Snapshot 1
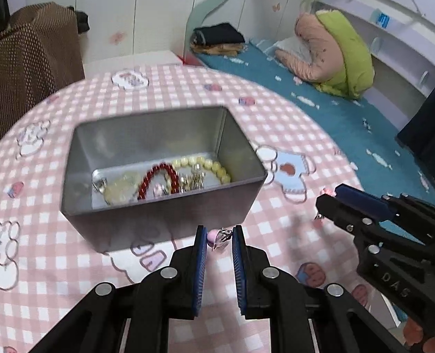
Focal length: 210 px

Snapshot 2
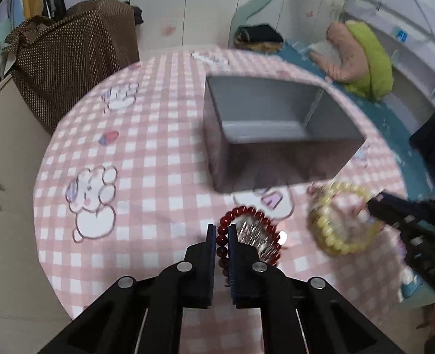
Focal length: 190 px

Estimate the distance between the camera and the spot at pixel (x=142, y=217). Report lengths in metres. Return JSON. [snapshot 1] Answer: {"result_m": 0.13}
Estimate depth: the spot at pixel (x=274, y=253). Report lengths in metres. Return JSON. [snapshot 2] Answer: {"result_m": 0.13}
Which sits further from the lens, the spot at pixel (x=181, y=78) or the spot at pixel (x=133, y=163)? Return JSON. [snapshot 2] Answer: {"result": "spot at pixel (x=181, y=78)"}
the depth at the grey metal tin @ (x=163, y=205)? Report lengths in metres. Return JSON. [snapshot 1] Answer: {"result_m": 0.12}
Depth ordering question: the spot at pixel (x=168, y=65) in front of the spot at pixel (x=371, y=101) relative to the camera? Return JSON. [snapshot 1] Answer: {"result": true}
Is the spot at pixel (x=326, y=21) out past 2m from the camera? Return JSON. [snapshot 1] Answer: {"result": false}
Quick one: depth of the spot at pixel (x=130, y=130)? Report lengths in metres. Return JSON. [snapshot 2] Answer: {"result_m": 0.21}
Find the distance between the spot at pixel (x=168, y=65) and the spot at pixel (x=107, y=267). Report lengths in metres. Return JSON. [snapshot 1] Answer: {"result_m": 0.40}
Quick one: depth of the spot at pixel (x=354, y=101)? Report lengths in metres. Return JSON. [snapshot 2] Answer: {"result_m": 0.95}
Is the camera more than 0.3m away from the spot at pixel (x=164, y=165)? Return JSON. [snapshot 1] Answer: {"result": false}
